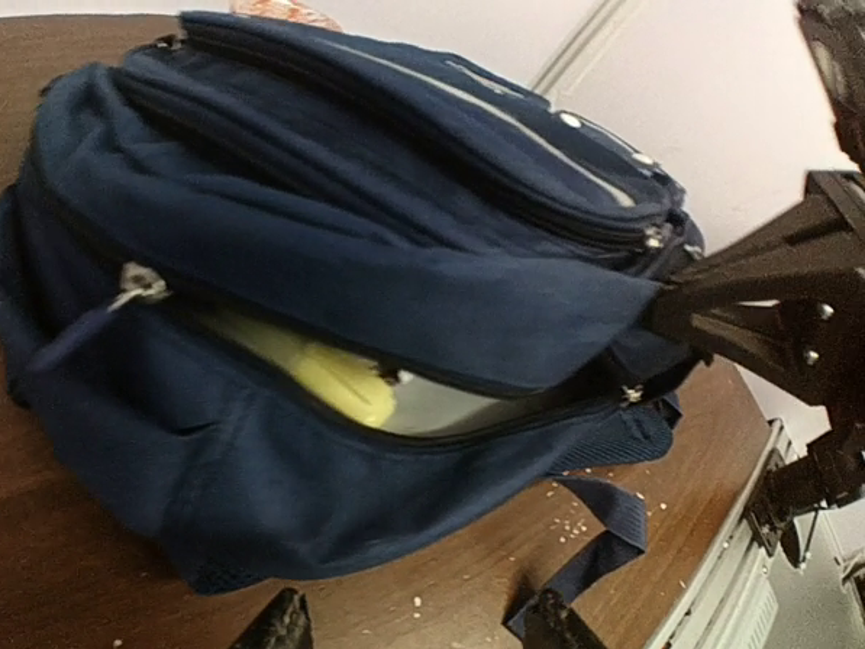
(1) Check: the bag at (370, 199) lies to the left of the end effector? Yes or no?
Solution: Yes.
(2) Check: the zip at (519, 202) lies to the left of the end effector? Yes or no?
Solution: No.
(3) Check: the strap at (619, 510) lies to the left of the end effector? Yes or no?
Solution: No.
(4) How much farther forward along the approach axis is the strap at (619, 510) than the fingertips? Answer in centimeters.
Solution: 11.1 cm.
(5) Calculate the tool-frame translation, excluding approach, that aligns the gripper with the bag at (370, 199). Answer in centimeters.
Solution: 1.1 cm left / 7.7 cm up.
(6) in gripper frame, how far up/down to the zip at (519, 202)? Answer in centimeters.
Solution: 7.5 cm up.
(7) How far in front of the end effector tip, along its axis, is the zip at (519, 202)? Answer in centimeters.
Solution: 6.3 cm.
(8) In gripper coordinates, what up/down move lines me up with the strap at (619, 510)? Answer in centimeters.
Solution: 7.4 cm down.
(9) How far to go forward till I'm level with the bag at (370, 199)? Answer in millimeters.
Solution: 49 mm.
